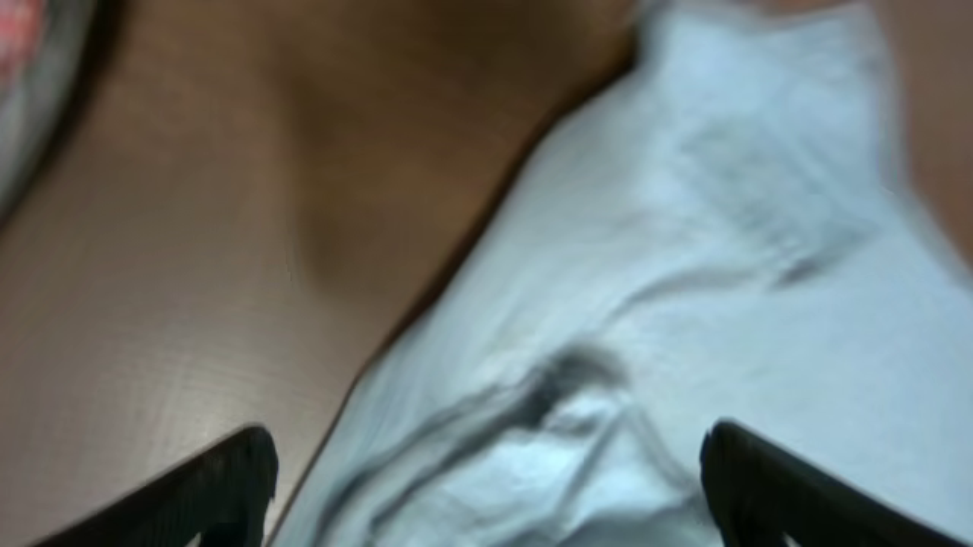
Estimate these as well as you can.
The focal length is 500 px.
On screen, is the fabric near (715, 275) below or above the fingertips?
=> In the picture, the fabric near (715, 275) is above the fingertips.
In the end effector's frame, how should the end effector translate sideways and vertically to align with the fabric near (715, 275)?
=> It's 11.9 centimeters to the right and 4.3 centimeters down in the gripper's frame.
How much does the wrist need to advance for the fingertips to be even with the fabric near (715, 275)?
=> 16.4 centimeters or so.
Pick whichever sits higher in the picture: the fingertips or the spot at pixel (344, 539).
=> The fingertips are higher in the picture.
